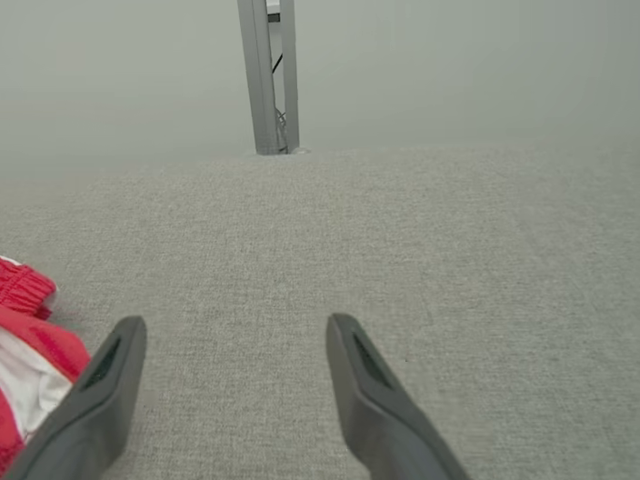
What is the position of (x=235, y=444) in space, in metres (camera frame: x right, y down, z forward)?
(-0.032, 0.078, 0.161)

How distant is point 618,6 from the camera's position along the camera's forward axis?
607mm

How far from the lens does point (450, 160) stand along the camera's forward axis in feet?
1.215

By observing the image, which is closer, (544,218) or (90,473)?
(90,473)

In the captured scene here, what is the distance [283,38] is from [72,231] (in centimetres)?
43.4

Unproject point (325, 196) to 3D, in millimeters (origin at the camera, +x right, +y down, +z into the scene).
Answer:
(2, -29, 319)

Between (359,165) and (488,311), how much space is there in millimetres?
178

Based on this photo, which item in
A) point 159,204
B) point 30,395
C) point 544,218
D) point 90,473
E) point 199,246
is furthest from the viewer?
point 159,204

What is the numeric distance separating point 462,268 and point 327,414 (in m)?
0.116

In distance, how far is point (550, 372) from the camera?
0.196 metres

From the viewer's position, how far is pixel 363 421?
0.269ft

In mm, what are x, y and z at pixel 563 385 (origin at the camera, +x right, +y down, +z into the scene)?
(95, 58, 191)

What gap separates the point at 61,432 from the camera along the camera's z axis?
0.215ft

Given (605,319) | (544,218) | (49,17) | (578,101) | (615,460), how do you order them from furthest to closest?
(578,101), (49,17), (544,218), (605,319), (615,460)

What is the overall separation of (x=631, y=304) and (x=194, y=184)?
0.277 metres

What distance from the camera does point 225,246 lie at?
0.266 metres

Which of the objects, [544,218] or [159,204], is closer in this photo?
[544,218]

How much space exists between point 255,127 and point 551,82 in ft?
1.272

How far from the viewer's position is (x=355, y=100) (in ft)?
2.173

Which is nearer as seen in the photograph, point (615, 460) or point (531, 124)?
point (615, 460)

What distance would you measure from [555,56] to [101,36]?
582 millimetres

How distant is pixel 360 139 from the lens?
2.264 ft

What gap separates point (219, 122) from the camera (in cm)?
65.8
